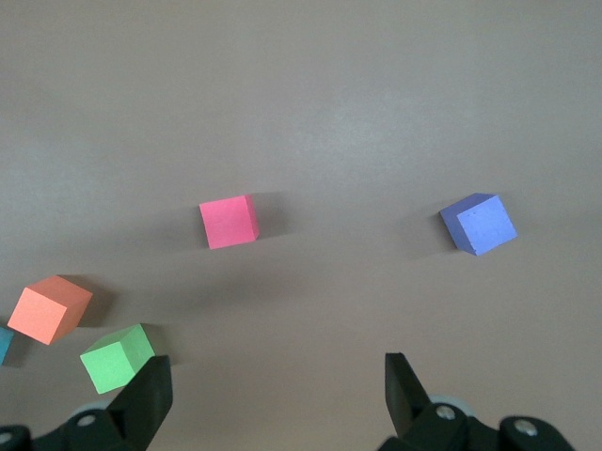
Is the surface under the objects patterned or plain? Plain and smooth-looking
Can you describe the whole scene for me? A grey surface is seen from above with pink, blue, orange and green cubes on it, plus part of a light blue one at the left edge. Most of them are on the left side, while the blue cube sits alone on the right. Two black gripper fingers come in at the bottom, and the one on the left is close to the green cube.
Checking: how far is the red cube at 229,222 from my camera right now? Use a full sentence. From the lens, the red cube at 229,222 is about 17.9 in away.
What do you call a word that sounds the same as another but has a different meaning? It is called a homophone, like "pair" and "pear".
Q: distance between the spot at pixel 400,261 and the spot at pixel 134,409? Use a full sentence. The direct distance between the spot at pixel 400,261 and the spot at pixel 134,409 works out to 17.9 in.
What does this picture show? Several brightly coloured cubes are scattered on a plain grey surface, with two dark gripper fingers reaching in from the bottom.
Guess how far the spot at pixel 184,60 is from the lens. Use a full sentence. The z-distance from the camera to the spot at pixel 184,60 is 19.3 in.
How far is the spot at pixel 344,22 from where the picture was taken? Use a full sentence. From where the picture was taken, the spot at pixel 344,22 is about 19.1 in away.
